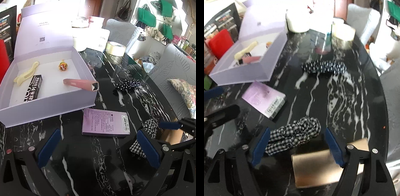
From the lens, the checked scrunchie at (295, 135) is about 0.135 m away.
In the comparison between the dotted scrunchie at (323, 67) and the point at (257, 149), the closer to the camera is the point at (257, 149).
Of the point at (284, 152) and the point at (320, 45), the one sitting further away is the point at (320, 45).
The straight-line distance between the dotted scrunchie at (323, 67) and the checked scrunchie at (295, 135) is 0.144 m.
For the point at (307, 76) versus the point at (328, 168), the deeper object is the point at (307, 76).
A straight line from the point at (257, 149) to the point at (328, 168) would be 0.081 m long.
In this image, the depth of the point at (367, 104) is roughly 0.156 m.
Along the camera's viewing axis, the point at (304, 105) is 0.166 m out.
